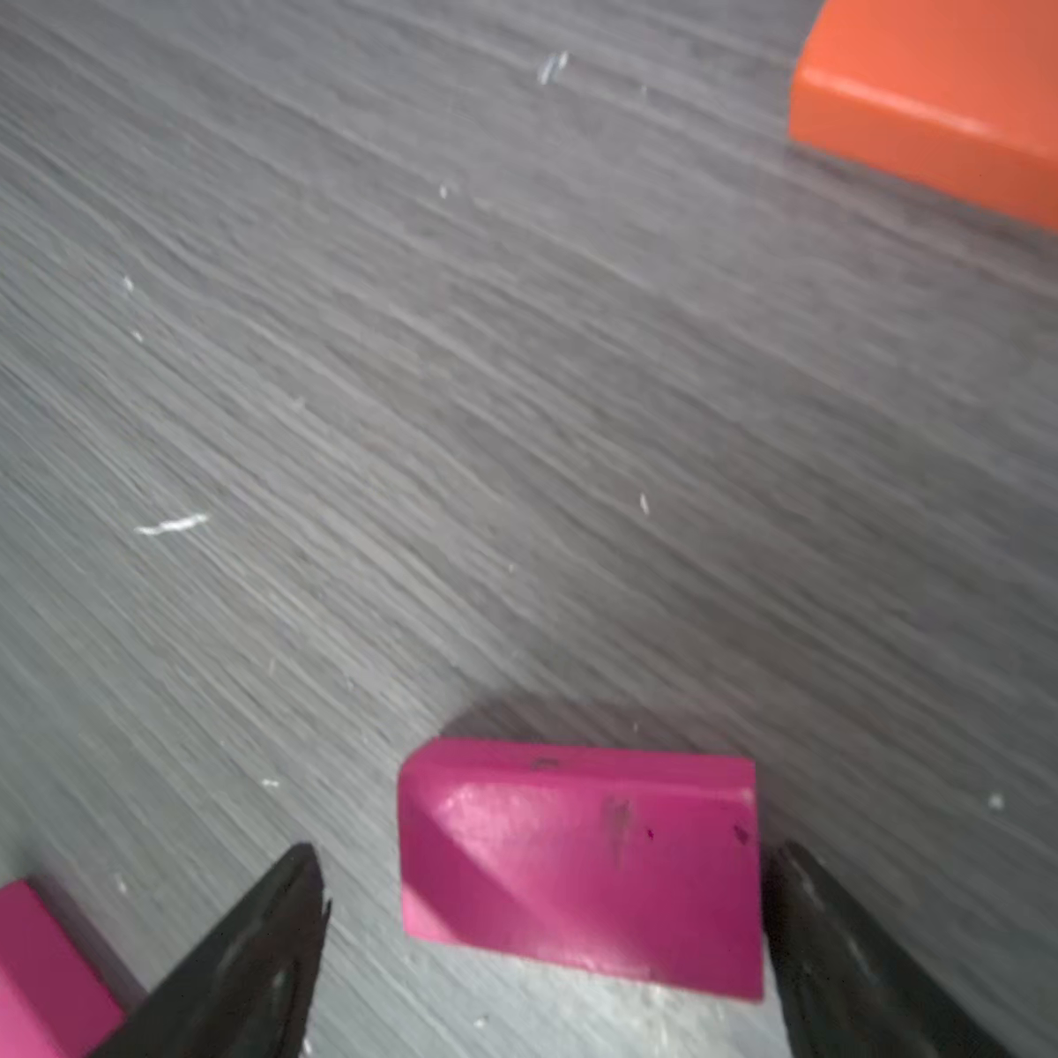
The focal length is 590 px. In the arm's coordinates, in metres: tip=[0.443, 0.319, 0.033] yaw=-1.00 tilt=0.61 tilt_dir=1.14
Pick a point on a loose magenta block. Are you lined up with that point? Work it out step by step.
Loose magenta block: at (579, 860)
Spot straight below the gripper: (560, 870)
Offset right in the image: about 0.007 m
Offset up in the image: about 0.007 m
Image right, in the arm's axes = (cos(yaw), sin(yaw)) = (cos(-1.00), sin(-1.00)) = (0.540, -0.841)
Image up, in the arm's axes = (-sin(yaw), cos(yaw)) = (0.841, 0.540)
Move = offset right * image right + offset up * image up = 0.007 * (0.540, -0.841) + 0.007 * (0.841, 0.540) = (0.010, -0.002) m
New position = tip + move = (0.443, 0.319) + (0.010, -0.002) = (0.453, 0.317) m
Length of the move = sqrt(0.010^2 + (-0.002)^2) = 0.010 m
Lined up (within 0.02 m)? 0.010 < 0.02, so yes
